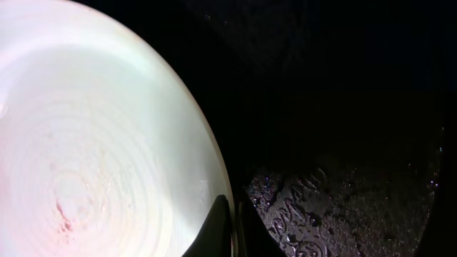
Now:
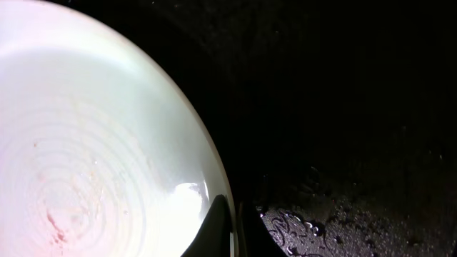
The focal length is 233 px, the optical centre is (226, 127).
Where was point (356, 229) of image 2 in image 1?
[346, 223]
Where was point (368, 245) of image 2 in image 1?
[353, 237]
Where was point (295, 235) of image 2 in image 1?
[295, 224]
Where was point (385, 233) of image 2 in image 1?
[368, 228]
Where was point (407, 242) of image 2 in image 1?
[384, 237]
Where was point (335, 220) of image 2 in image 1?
[330, 214]
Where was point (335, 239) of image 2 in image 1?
[328, 230]
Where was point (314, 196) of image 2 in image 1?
[316, 192]
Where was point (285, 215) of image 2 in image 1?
[290, 206]
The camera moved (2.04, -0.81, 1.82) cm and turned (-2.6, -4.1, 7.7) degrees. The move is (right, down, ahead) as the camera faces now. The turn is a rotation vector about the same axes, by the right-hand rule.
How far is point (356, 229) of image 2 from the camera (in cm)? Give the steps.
Match in image 1: (346, 223)
Lens distortion: small
Corrected for the turn = (346, 223) rotated by (2.6, 4.1, -7.7) degrees = (377, 196)
Shift in y = 196 − 229 = -33 px
Pixels from centre = 196 − 127 = 69 px
Depth = (focal length × move down − pixels from centre × move ahead) ÷ shift = (233 × (-0.81) − 69 × 1.82) ÷ (-33) = (-188.73 − 125.58) ÷ (-33) = -314.31 ÷ (-33) = 9.5 cm
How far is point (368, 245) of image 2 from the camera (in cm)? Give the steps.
Match in image 1: (353, 237)
Lens distortion: small
Corrected for the turn = (353, 237) rotated by (2.6, 4.1, -7.7) degrees = (386, 210)
Shift in y = 210 − 245 = -35 px
Pixels from centre = 210 − 127 = 83 px
Depth = (focal length × move down − pixels from centre × move ahead) ÷ shift = (233 × (-0.81) − 83 × 1.82) ÷ (-35) = (-188.73 − 151.06) ÷ (-35) = -339.79 ÷ (-35) = 9.7 cm
